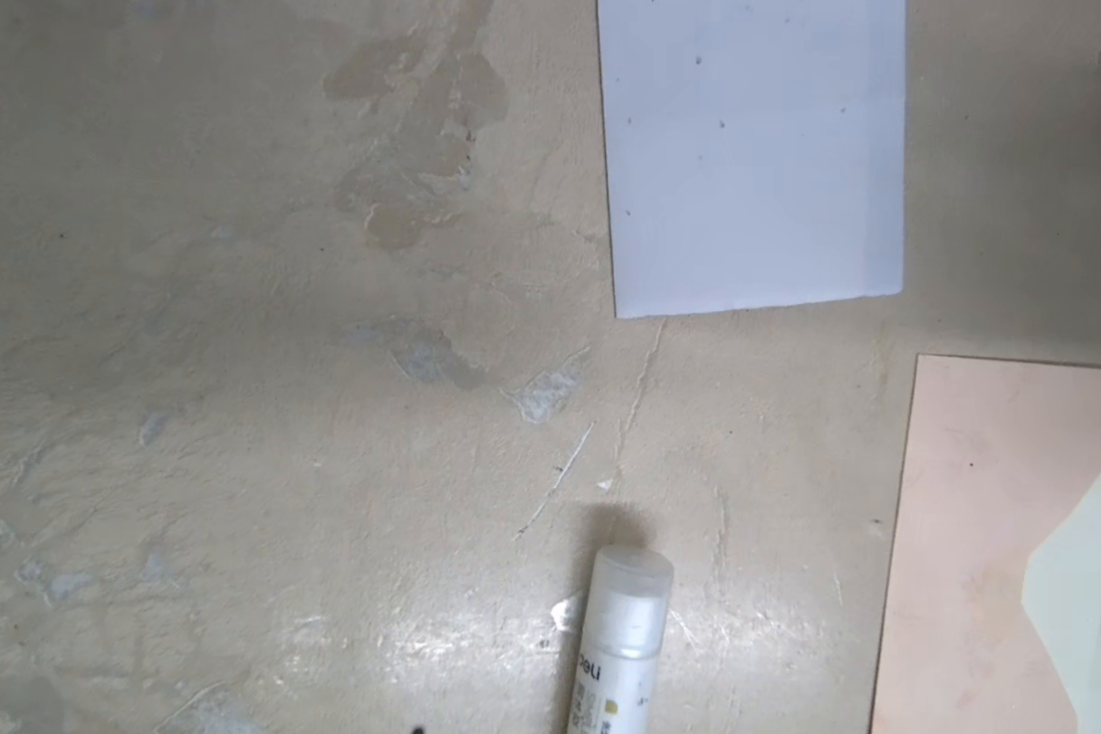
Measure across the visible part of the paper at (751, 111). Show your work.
Real size ≈ 8.8 cm
Edge pixels: (604, 111), (903, 111)
Size in pixels = 903 − 604 = 299 px
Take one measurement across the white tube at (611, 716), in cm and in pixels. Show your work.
Real size ≈ 2.4 cm
Edge pixels: (569, 710), (645, 722)
Size in pixels = √((645 − 569)² + (722 − 710)²) = 77 px
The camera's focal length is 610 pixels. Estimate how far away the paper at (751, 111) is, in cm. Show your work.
Distance from the camera = focal length × real size / size in pixels = 610 × 8.8 / 299 = 18.0 cm
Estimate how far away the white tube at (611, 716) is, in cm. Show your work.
Distance from the camera = focal length × real size / size in pixels = 610 × 2.4 / 77 = 19.0 cm
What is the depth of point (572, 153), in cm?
18.5
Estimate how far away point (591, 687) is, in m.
0.19
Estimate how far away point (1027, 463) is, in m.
0.24
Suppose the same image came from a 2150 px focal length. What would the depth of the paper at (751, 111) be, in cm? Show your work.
Distance from the camera = focal length × real size / size in pixels = 2150 × 8.8 / 299 = 63.3 cm
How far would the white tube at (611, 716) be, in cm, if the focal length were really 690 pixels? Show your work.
Distance from the camera = focal length × real size / size in pixels = 690 × 2.4 / 77 = 21.5 cm
